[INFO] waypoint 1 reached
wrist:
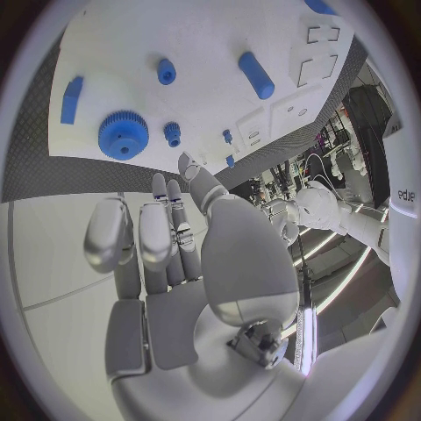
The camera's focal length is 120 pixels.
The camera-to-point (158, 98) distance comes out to 97mm.
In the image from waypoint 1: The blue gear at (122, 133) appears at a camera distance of 97mm.
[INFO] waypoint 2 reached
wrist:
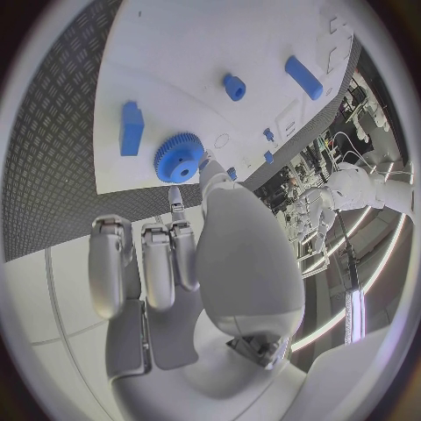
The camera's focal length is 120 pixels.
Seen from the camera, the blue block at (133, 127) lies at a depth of 53mm.
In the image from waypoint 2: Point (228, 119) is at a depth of 125mm.
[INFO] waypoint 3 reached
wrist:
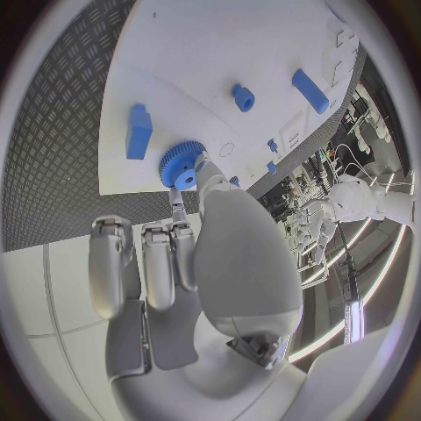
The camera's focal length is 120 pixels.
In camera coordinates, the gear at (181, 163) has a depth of 115mm.
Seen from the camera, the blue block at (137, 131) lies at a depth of 54mm.
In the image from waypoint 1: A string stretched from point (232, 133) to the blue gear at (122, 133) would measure 185mm.
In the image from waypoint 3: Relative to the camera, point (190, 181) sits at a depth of 140mm.
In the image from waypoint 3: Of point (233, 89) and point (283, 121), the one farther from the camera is point (283, 121).
